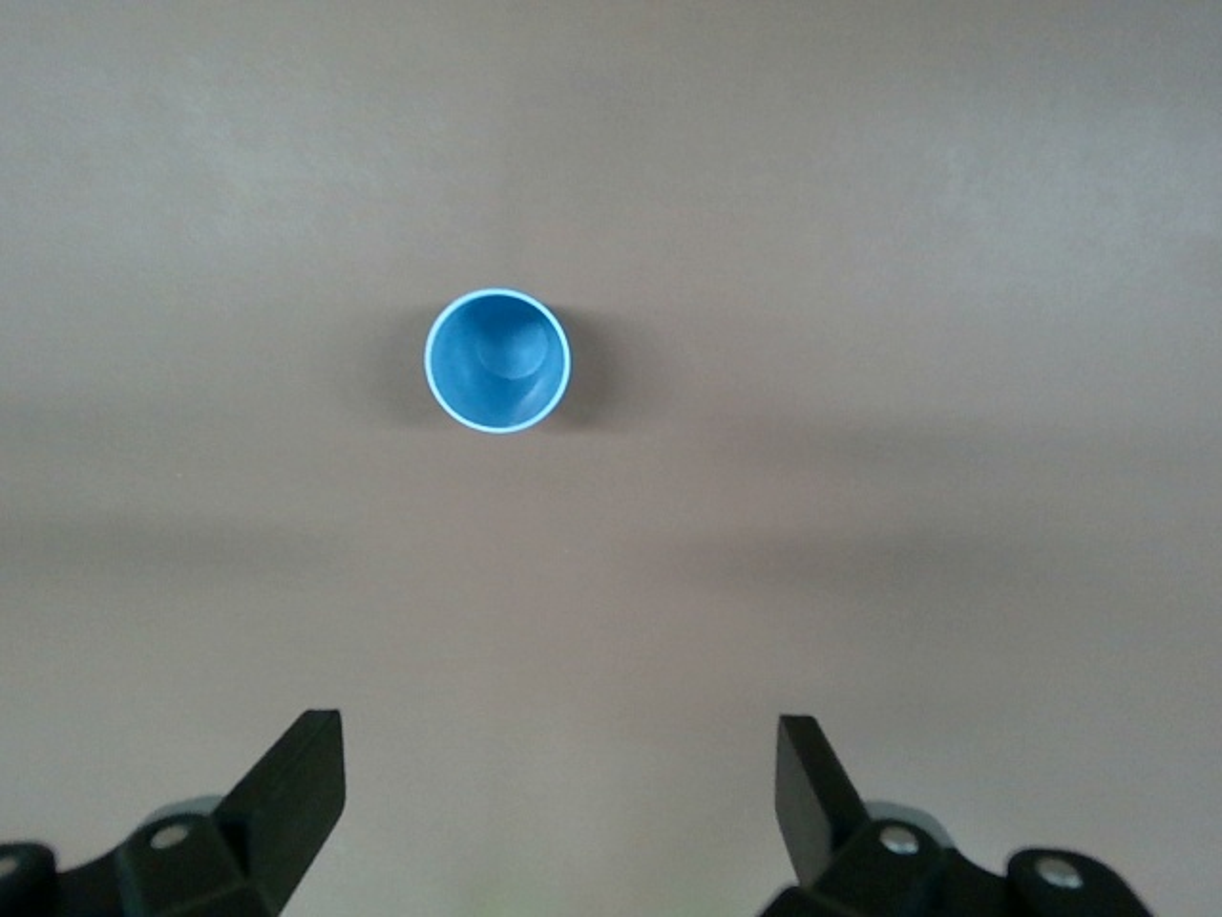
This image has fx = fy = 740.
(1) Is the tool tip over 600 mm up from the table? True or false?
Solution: false
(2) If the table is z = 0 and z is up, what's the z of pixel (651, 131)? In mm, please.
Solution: It's 0 mm up.
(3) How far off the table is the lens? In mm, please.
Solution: The camera is at 506 mm.
